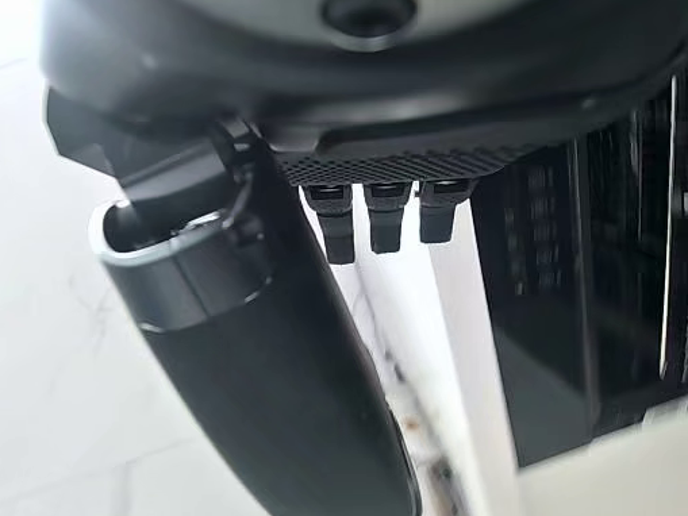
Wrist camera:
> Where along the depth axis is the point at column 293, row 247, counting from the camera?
61 mm
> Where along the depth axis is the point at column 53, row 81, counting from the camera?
51 mm
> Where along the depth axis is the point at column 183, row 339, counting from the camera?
60 mm
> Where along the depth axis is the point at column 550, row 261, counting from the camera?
385 mm
